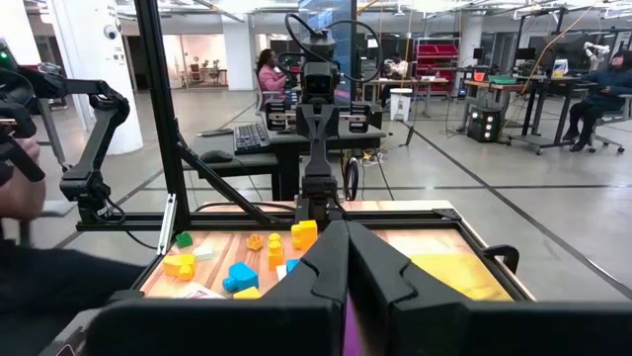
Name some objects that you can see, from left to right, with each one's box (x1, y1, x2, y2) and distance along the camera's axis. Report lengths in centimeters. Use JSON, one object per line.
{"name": "yellow toy block", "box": [163, 253, 196, 277], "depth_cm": 67.9}
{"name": "green cube", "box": [176, 232, 194, 248], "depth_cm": 77.9}
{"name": "yellow toy block", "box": [178, 265, 194, 281], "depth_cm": 65.7}
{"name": "white block", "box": [193, 244, 213, 261], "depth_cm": 74.3}
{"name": "black computer mouse", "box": [200, 150, 233, 163], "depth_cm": 119.1}
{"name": "blue toy block", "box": [222, 262, 259, 293], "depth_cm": 62.0}
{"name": "yellow toy block", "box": [247, 234, 263, 251], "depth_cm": 77.8}
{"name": "orange toy block", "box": [268, 240, 284, 271], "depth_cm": 70.2}
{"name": "white trash bin", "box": [390, 88, 413, 122], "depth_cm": 570.8}
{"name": "yellow sheet", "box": [410, 253, 513, 301], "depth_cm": 66.4}
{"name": "red shelf", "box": [416, 44, 458, 94], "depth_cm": 553.5}
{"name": "black computer tower", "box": [467, 108, 502, 142], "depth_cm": 490.5}

